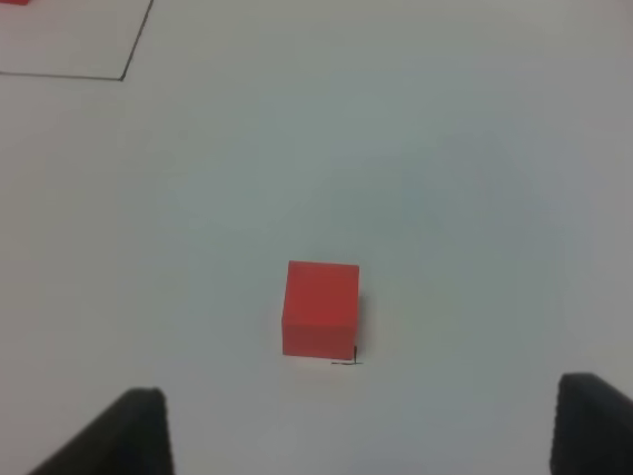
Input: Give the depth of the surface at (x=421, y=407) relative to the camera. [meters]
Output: 0.371
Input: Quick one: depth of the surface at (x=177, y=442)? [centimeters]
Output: 35.4
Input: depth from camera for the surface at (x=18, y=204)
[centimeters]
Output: 44.7
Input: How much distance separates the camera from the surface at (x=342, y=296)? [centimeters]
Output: 37.3
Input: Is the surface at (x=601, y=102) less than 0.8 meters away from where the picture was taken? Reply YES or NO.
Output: YES
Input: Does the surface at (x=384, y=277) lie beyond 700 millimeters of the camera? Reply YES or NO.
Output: NO
